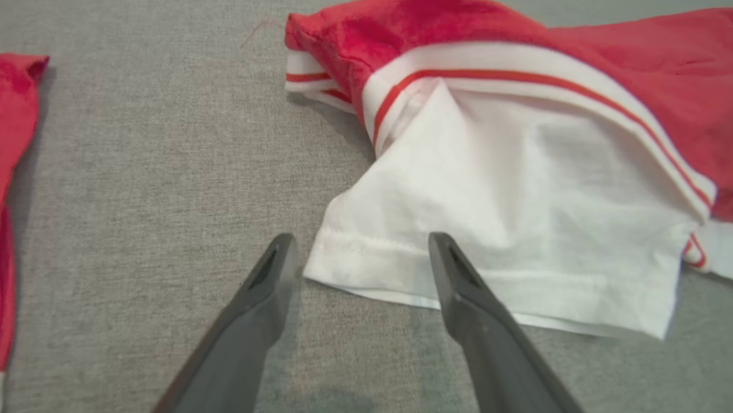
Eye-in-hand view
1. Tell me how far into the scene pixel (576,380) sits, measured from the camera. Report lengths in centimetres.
I'd say 12.2 centimetres.
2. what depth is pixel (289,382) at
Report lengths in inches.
Its depth is about 4.2 inches.
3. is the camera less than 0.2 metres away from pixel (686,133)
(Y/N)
Y.
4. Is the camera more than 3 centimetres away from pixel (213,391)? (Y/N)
Y.
